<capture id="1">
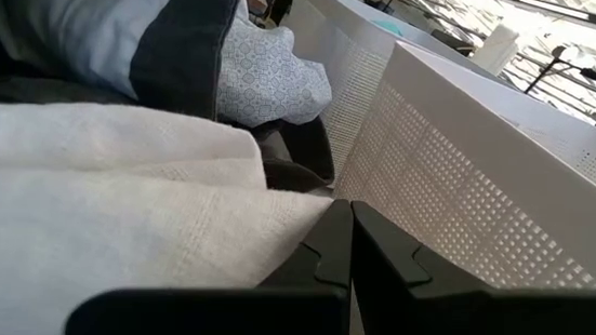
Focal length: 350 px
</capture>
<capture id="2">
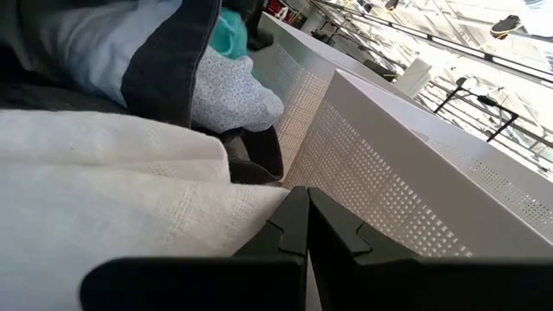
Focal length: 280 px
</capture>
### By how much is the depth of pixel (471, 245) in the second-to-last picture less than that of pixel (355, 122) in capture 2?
0.054 m.

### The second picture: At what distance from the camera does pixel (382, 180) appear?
0.195 m.

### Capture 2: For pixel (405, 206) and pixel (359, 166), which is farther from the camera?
Pixel (359, 166).

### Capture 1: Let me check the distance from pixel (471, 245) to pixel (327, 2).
0.443 m.

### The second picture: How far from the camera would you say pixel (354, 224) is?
0.073 m.

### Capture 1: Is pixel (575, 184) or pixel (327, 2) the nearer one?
Pixel (575, 184).

